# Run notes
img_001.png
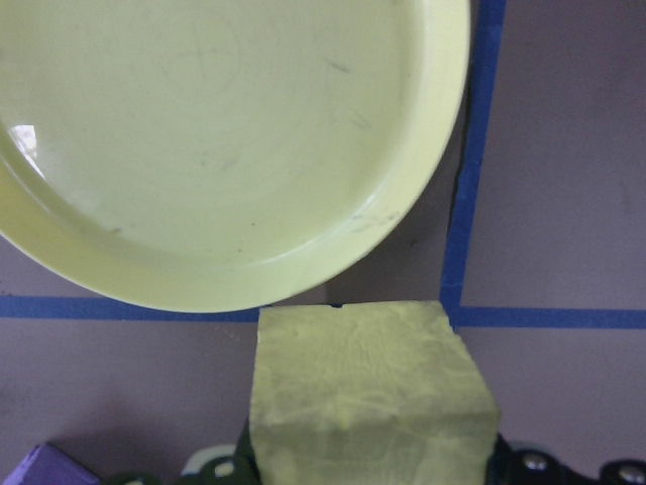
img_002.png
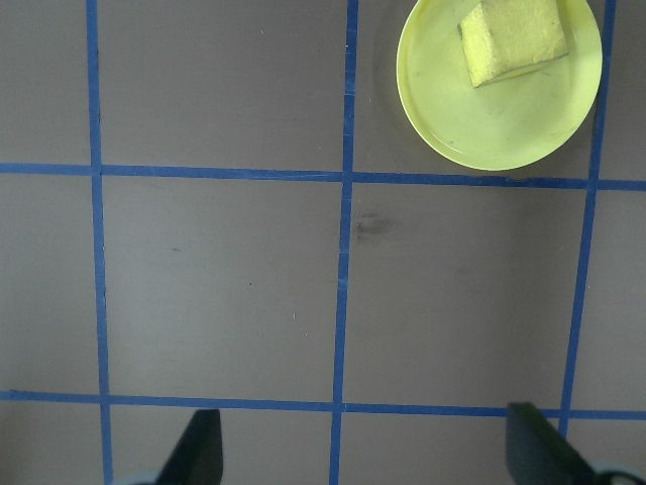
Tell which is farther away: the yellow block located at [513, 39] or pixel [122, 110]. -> pixel [122, 110]
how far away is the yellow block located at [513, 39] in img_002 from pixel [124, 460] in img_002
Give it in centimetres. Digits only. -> 55.5
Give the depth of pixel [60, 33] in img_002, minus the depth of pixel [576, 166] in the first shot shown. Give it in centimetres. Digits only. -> 23.8
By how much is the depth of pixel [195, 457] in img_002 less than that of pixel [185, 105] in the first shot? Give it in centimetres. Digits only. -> 5.3
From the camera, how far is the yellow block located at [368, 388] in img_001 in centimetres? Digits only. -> 11.8
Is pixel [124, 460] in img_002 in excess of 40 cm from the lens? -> Yep
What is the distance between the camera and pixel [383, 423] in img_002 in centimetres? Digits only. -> 49.1
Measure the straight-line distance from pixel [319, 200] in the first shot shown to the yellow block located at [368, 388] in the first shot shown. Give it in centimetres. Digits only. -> 8.5
